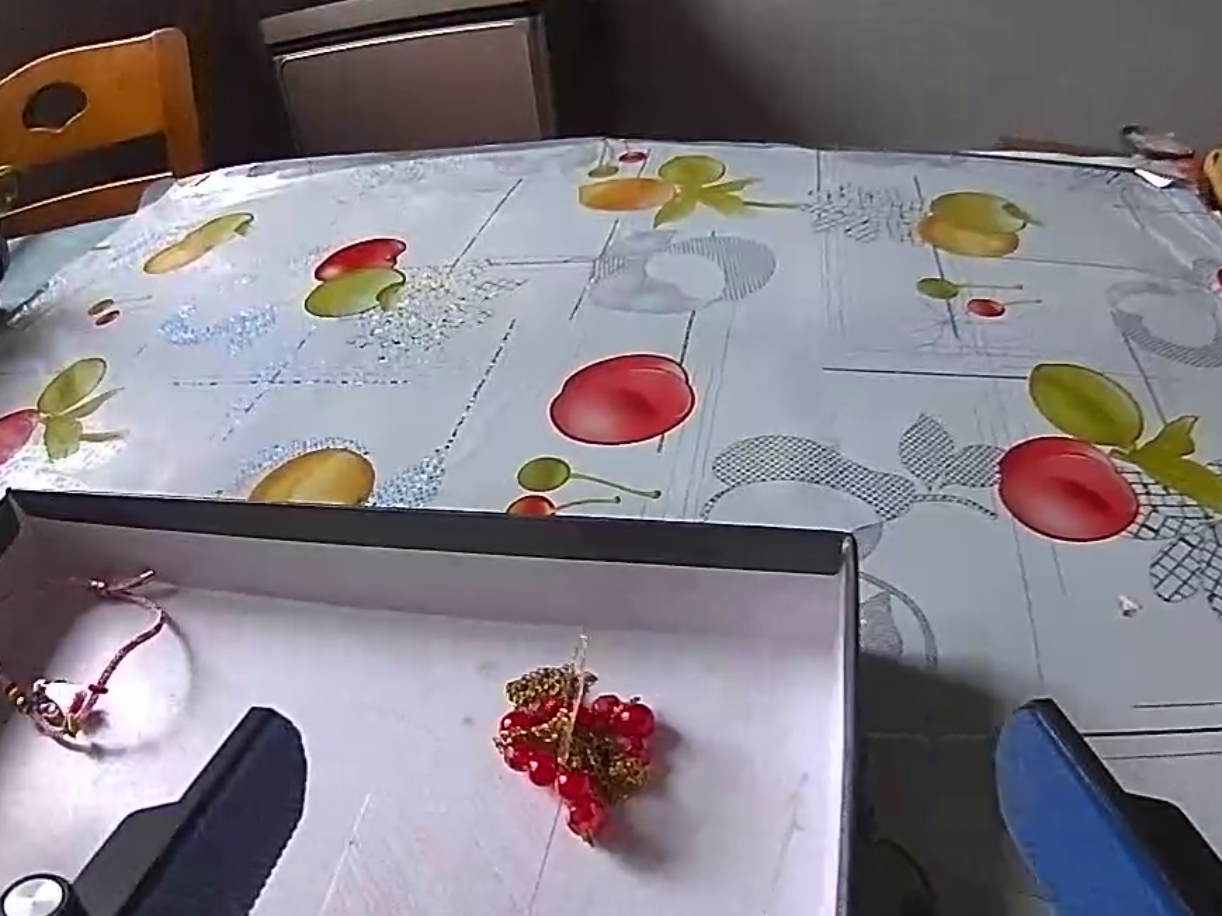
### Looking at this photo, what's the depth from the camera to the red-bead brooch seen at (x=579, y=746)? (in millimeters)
It's about 202 millimeters away.

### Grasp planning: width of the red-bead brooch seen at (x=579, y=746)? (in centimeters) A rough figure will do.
3 centimeters, roughly.

